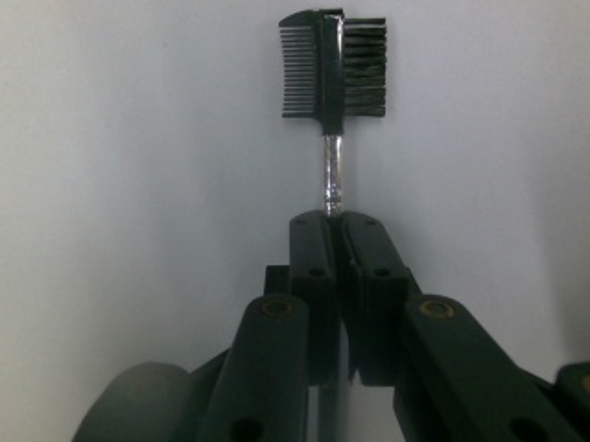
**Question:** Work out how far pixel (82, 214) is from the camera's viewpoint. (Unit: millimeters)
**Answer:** 113 millimetres.

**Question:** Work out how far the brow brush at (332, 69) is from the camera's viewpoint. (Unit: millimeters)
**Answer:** 97 millimetres.

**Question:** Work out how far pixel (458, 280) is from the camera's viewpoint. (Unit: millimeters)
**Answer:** 108 millimetres.

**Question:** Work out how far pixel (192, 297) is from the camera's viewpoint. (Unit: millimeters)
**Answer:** 115 millimetres.

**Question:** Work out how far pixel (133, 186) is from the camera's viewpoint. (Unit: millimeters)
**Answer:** 111 millimetres.

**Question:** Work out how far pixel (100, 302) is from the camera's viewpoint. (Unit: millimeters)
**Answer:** 118 millimetres.

